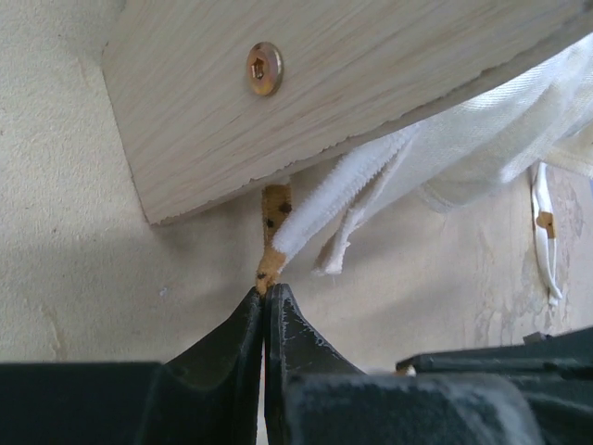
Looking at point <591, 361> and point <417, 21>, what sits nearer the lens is point <417, 21>.
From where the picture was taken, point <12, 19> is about 146 millimeters away.
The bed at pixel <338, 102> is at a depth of 78 millimeters.
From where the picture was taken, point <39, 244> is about 140 millimeters away.
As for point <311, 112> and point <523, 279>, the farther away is point <523, 279>.
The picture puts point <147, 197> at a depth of 157 millimeters.
